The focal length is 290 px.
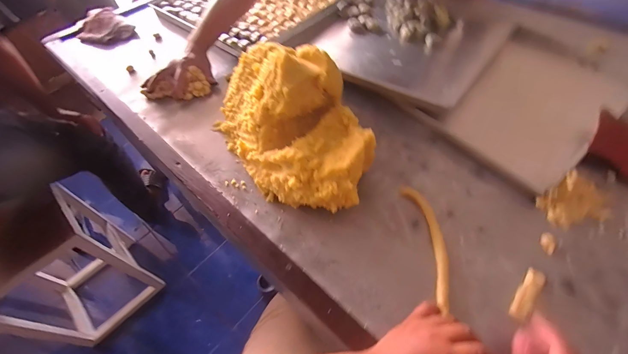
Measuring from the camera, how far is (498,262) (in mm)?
478

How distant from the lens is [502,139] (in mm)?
623

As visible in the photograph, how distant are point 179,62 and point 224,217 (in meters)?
0.458

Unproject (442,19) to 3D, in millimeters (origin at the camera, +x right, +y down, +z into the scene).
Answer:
(365, -448, 820)

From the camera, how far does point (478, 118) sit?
66.0cm

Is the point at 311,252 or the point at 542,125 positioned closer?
the point at 311,252

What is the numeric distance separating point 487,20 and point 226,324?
1.469 meters

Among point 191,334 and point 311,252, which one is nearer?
point 311,252

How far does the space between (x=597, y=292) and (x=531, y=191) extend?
0.186m

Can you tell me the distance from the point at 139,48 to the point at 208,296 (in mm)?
916

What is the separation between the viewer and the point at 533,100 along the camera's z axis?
0.662m

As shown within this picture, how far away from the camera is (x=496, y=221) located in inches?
20.44

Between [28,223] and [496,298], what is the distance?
1.261 metres

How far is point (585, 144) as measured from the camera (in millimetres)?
580

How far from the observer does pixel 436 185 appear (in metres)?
0.567

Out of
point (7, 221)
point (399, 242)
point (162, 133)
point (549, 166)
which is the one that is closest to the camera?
point (399, 242)

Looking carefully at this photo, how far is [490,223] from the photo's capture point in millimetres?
517

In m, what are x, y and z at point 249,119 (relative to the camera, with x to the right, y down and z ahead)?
(-0.133, -0.117, 0.589)

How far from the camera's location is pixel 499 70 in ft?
2.358

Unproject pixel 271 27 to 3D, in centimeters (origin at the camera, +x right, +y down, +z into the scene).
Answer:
(-13.2, -46.4, 89.5)

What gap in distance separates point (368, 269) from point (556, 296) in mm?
283

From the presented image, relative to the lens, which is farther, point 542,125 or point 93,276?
point 93,276

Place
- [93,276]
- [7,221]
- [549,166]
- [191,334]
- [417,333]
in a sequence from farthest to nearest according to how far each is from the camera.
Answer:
1. [93,276]
2. [191,334]
3. [7,221]
4. [549,166]
5. [417,333]
